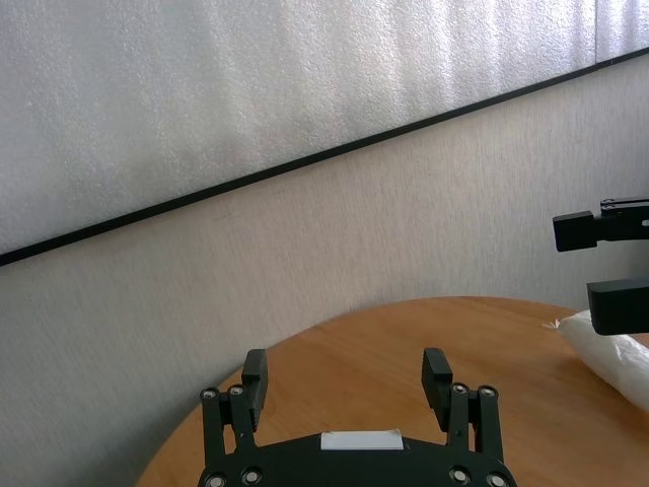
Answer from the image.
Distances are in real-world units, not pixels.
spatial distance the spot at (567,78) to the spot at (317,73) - 45.5 centimetres
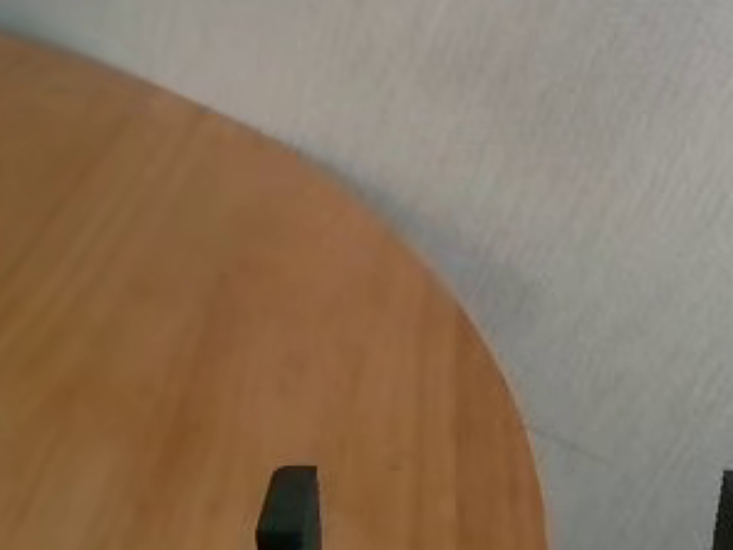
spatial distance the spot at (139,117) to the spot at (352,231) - 14.5 centimetres
